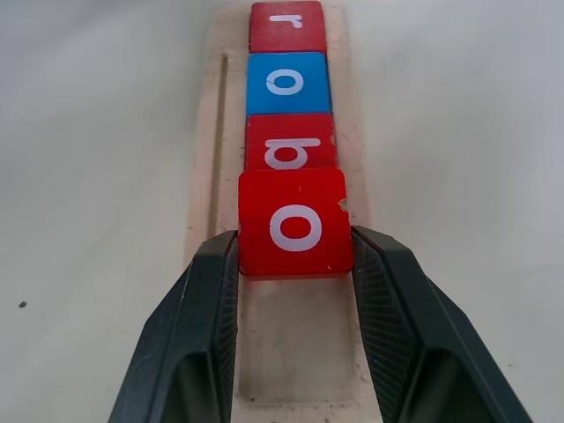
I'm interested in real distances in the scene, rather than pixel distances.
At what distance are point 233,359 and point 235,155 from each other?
74 mm

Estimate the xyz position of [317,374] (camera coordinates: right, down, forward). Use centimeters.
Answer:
(1.2, 4.7, 9.9)

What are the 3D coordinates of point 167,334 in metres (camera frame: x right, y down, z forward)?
(-0.019, 0.022, 0.061)

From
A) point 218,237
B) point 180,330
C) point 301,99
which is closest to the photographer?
point 180,330

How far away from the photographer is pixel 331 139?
0.391 ft

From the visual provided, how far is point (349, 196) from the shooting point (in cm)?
12.2

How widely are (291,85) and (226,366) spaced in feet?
0.33

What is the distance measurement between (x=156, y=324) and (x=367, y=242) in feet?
0.17

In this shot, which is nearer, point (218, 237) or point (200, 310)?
point (200, 310)

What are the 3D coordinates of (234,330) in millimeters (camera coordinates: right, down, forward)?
(-10, 28, 82)

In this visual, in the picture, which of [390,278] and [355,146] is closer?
[390,278]

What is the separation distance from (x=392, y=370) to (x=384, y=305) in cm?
1.2

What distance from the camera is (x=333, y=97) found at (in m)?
0.14

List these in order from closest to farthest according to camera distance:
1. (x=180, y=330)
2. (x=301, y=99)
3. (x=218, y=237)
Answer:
(x=180, y=330)
(x=218, y=237)
(x=301, y=99)

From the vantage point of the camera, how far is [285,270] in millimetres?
93

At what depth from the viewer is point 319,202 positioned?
9.9 centimetres

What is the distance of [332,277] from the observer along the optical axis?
0.10 m

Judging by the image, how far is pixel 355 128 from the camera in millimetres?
134

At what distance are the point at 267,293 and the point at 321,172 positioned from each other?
0.04 m

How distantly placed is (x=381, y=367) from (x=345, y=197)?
0.149 feet

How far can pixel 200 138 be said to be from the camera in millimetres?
134

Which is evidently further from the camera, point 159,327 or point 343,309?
point 343,309

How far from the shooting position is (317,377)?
9.9cm
